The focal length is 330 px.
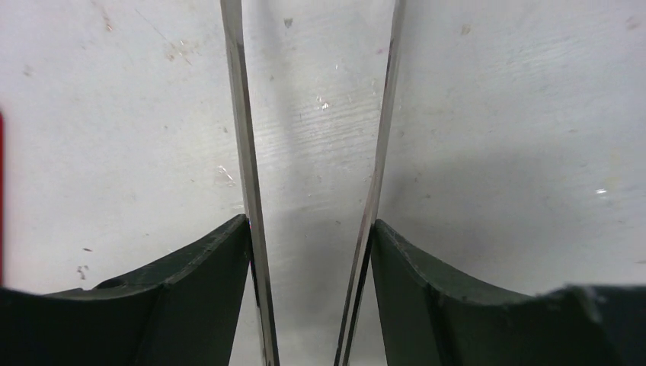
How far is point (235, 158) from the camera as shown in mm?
190

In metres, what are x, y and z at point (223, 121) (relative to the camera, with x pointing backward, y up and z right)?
(-0.190, 0.038, -0.056)

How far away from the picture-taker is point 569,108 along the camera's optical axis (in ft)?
0.54

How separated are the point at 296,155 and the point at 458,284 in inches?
4.93

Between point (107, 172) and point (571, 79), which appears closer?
point (571, 79)

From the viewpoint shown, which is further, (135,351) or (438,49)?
(438,49)

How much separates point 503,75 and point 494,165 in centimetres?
4.6

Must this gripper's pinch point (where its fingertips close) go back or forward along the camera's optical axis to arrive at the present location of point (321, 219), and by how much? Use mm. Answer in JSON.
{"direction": "forward", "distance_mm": 37}

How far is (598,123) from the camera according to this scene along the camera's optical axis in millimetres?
165

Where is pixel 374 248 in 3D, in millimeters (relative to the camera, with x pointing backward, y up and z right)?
(-132, -24, 21)

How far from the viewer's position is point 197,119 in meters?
0.19

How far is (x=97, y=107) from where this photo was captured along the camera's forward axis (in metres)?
0.20

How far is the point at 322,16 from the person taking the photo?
0.18 meters

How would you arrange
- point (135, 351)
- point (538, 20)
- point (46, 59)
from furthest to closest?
point (46, 59) > point (538, 20) > point (135, 351)

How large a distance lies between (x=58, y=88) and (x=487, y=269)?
0.901 ft

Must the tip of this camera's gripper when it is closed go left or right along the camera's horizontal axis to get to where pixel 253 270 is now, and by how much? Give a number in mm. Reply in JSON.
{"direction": "left", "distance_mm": 32}

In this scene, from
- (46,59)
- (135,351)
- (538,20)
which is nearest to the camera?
(135,351)

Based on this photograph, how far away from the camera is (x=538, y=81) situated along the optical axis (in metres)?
0.17

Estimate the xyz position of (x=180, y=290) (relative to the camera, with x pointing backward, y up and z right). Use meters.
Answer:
(-0.076, -0.024, -0.033)

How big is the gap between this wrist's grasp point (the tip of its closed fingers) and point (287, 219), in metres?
0.04

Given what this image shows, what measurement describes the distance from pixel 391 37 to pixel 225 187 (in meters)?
0.12

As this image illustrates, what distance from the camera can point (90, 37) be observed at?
7.73 inches

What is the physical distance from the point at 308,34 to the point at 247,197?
3.80 inches

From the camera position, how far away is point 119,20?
0.19 m

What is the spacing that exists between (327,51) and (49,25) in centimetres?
17.3

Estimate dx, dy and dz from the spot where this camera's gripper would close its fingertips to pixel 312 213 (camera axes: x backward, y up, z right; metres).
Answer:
(-0.037, 0.002, 0.000)

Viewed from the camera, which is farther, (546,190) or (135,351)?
(546,190)
